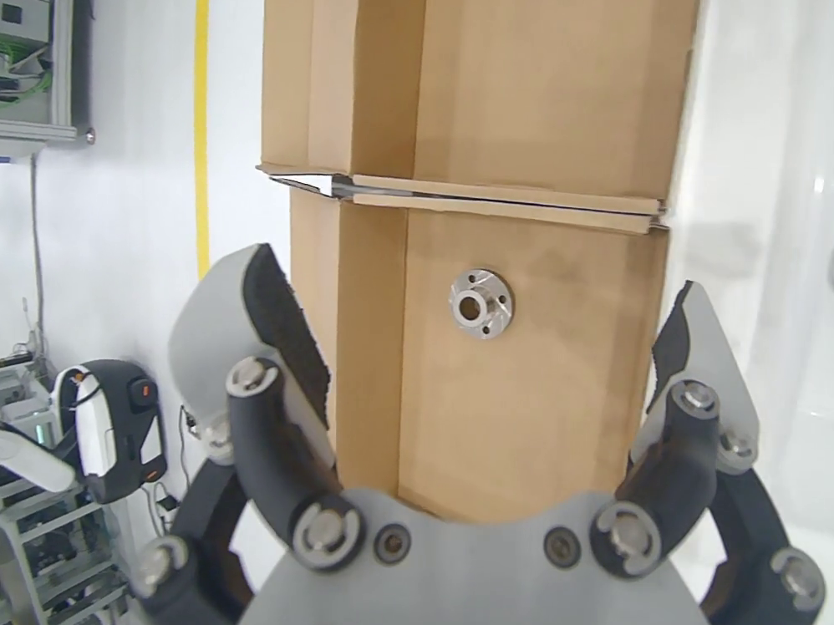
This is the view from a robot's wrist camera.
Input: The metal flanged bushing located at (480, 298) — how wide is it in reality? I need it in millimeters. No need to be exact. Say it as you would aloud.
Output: forty-nine millimetres
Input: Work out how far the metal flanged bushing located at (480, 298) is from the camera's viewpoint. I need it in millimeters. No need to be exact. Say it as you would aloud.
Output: two hundred ninety-nine millimetres
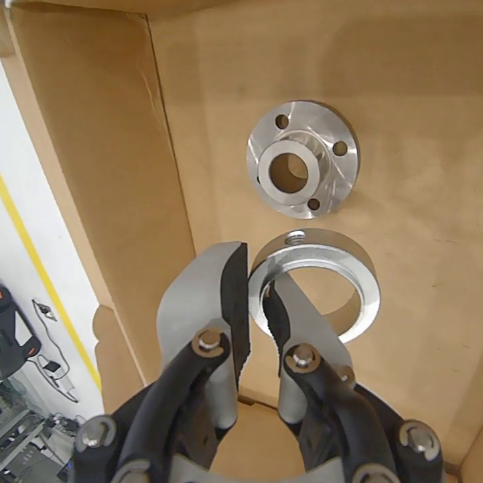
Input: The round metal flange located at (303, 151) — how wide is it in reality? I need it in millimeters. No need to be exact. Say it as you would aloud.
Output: fifty-four millimetres
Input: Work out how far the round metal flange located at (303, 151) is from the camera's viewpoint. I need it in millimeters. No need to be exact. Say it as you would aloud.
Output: one hundred thirty-five millimetres
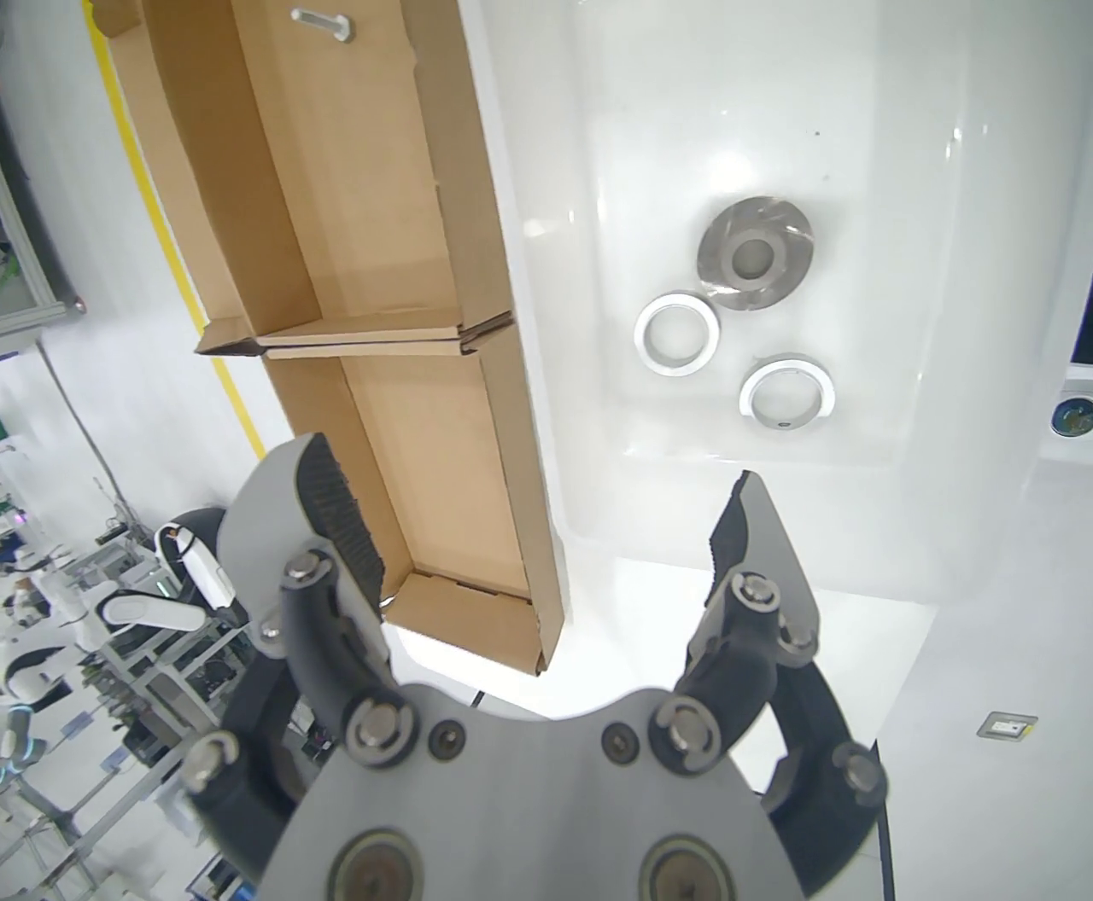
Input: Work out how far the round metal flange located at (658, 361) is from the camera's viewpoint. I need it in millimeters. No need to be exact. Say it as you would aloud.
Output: two hundred fifty-four millimetres
